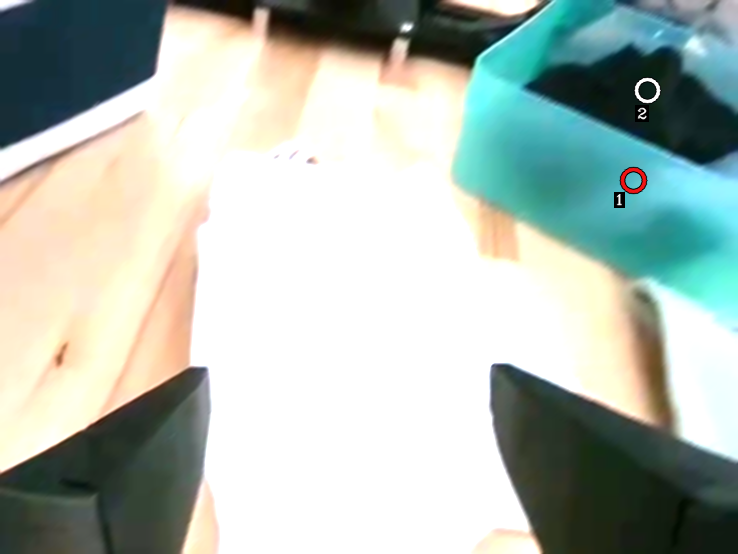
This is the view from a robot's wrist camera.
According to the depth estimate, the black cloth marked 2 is 306 mm from the camera.
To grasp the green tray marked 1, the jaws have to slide right.
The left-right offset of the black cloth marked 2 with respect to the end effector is 187 mm right.
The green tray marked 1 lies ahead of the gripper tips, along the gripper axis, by 158 mm.
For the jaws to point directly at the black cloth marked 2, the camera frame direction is up.
